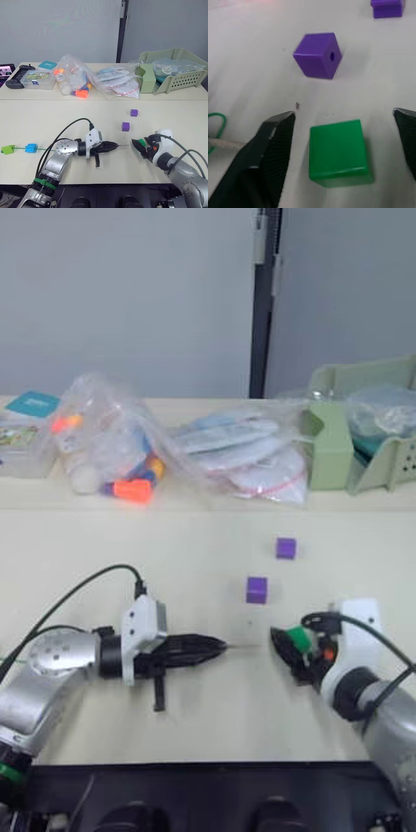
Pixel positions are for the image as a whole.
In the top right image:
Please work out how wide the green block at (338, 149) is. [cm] About 3.1 centimeters.
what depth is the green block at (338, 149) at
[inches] It's about 3.5 inches away.
